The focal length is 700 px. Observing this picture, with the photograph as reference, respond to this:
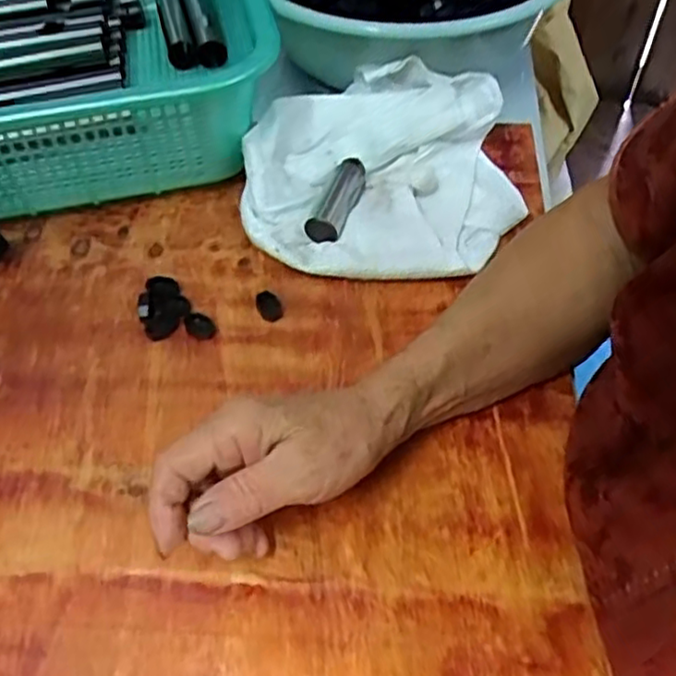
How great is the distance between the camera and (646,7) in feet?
5.481

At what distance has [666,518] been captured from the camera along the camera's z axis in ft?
0.861

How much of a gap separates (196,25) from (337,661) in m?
0.627

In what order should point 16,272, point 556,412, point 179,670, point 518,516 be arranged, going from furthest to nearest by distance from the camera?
1. point 16,272
2. point 556,412
3. point 518,516
4. point 179,670

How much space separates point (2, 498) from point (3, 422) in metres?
0.050

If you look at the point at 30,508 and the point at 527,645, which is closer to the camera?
the point at 527,645

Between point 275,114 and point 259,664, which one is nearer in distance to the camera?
point 259,664

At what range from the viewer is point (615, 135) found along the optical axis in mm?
1824

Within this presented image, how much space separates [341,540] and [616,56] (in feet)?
5.745

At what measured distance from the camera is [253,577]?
356 millimetres

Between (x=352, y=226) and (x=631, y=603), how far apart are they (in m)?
0.302

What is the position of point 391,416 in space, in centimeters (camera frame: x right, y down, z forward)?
(2.7, 3.9, 35.3)

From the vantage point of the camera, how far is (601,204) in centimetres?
41.0

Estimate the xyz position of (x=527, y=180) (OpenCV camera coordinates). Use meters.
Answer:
(0.149, -0.124, 0.548)

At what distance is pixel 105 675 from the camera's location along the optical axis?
0.329m

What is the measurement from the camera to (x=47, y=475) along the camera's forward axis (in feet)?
1.300

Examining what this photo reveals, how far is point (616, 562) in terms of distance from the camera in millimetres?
281

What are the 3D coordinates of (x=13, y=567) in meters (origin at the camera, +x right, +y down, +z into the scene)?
(-0.169, 0.119, 0.363)

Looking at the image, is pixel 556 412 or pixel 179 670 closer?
pixel 179 670

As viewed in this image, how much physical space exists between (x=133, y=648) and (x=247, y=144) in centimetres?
33.2

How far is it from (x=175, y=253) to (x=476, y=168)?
23.8cm

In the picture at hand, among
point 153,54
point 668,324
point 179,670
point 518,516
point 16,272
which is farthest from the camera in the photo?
point 153,54

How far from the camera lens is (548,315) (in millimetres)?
395
